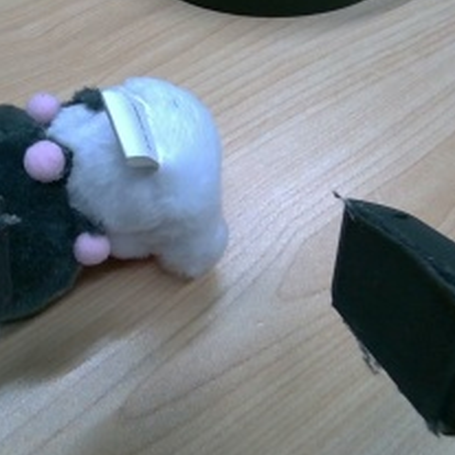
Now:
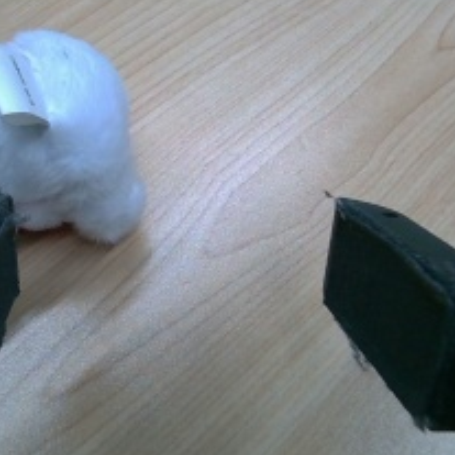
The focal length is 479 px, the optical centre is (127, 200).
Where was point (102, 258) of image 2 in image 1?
[179, 290]
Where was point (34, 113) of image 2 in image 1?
[151, 156]
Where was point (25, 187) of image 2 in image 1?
[126, 220]
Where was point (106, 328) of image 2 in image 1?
[182, 357]
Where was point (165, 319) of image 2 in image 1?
[238, 355]
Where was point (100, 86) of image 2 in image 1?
[203, 135]
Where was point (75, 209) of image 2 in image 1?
[165, 244]
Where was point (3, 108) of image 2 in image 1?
[127, 151]
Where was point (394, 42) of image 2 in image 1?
out of view
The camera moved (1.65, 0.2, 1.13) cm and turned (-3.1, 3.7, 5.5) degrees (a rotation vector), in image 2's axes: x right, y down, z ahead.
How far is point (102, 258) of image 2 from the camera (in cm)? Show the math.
In image 1: (179, 290)
Lens distortion: small
Without the rotation = (179, 290) rotated by (3.1, -3.7, -5.5) degrees = (155, 259)
Disparity in x = 155 - 102 = 53 px
Pixels from centre = 155 - 127 = 28 px
Depth = (focal length × move right - pixels from centre × move ahead) / disparity = (479 × 1.65 - 28 × 1.13) / 53 = (790.35 - 31.64) / 53 = 758.71 / 53 = 14.3 cm
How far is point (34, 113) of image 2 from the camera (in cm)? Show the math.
In image 1: (151, 156)
Lens distortion: small
Without the rotation = (151, 156) rotated by (3.1, -3.7, -5.5) degrees = (115, 129)
Disparity in x = 115 - 34 = 81 px
Pixels from centre = 115 - 127 = -12 px
Depth = (focal length × move right - pixels from centre × move ahead) / disparity = (479 × 1.65 - (-12) × 1.13) / 81 = (790.35 - (-13.56)) / 81 = 803.91 / 81 = 9.9 cm
